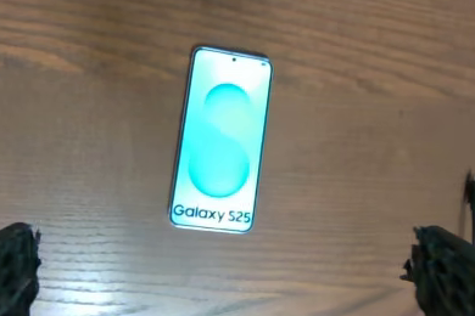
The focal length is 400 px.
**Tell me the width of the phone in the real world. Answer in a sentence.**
I'd say 6.8 cm.

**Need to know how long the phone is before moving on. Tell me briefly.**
Around 14.7 cm long.

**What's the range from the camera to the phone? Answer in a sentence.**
It's about 33.1 cm away.

